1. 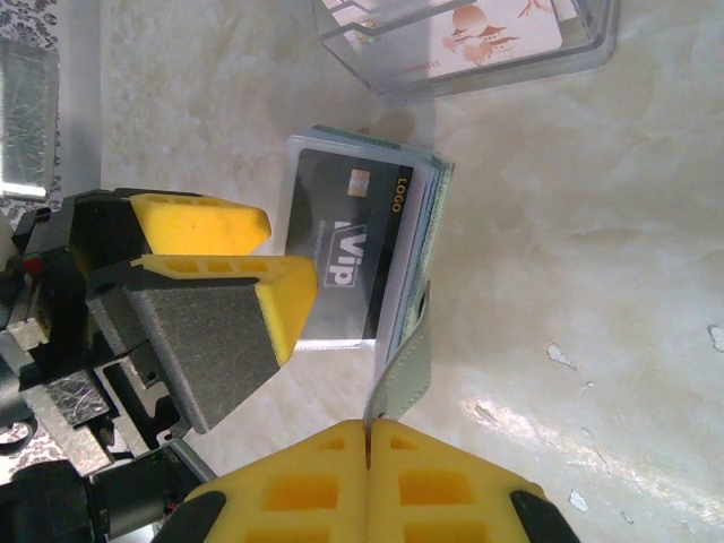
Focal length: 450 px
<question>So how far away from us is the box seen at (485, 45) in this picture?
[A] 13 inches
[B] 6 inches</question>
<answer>[B]</answer>
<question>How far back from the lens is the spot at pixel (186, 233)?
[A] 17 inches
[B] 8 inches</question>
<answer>[B]</answer>
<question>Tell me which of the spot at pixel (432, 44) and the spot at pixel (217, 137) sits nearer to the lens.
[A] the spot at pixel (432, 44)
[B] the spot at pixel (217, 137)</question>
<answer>[A]</answer>
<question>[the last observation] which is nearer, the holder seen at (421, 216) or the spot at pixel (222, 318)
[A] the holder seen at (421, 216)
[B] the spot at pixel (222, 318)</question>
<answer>[B]</answer>
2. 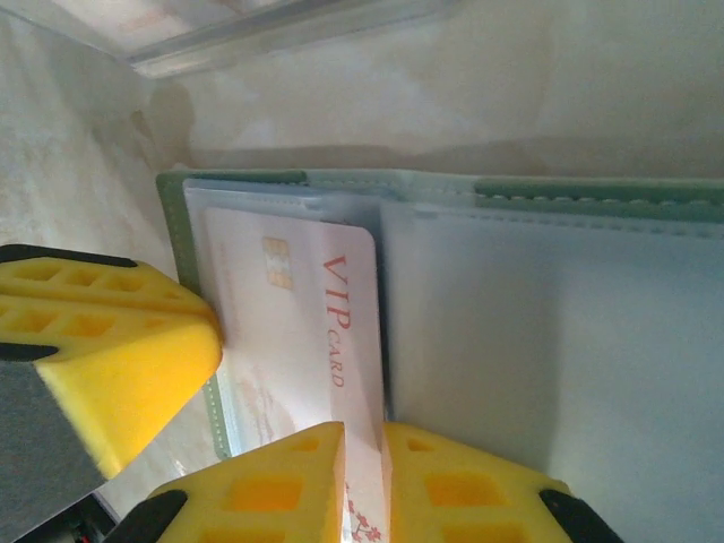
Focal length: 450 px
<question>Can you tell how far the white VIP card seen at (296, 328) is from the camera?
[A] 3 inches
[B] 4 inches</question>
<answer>[B]</answer>
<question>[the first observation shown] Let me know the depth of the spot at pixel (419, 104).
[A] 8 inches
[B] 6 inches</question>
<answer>[A]</answer>
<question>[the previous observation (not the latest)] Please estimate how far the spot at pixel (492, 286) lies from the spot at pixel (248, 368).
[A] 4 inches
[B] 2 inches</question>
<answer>[A]</answer>
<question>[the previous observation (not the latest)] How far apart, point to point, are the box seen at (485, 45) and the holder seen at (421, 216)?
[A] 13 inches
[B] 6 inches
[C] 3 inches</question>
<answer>[C]</answer>
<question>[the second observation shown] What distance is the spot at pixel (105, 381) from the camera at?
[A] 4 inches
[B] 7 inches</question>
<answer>[A]</answer>
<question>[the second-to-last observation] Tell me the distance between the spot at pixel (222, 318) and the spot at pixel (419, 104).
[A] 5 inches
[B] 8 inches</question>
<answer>[A]</answer>
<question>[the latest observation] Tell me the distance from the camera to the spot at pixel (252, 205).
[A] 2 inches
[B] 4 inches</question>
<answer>[B]</answer>
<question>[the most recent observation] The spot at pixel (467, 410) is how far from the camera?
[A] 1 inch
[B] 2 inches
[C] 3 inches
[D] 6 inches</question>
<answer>[C]</answer>
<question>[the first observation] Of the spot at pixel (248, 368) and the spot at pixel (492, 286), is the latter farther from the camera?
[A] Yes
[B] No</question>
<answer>[A]</answer>
